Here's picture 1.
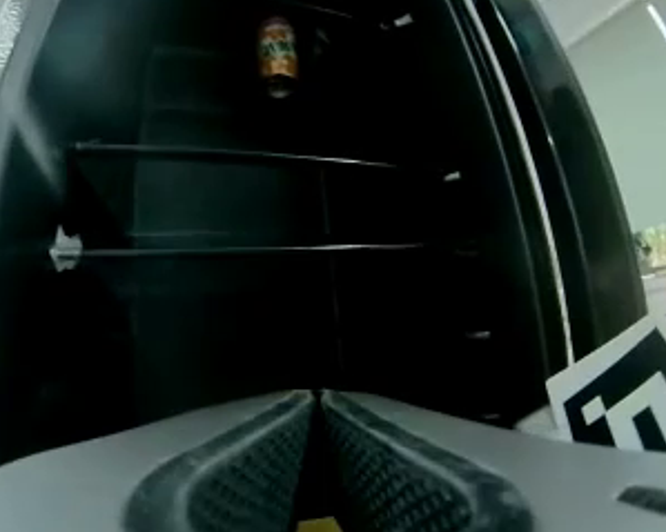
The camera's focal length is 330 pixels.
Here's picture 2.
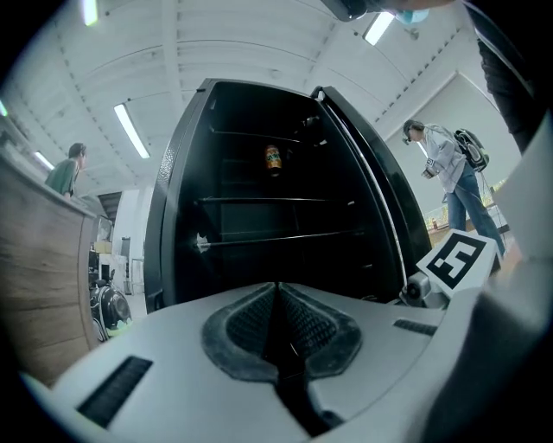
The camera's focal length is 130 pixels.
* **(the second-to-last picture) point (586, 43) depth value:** 2.6m
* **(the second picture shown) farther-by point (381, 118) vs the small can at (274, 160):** 1.8m
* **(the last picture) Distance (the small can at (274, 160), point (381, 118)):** 4.0m
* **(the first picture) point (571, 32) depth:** 2.6m
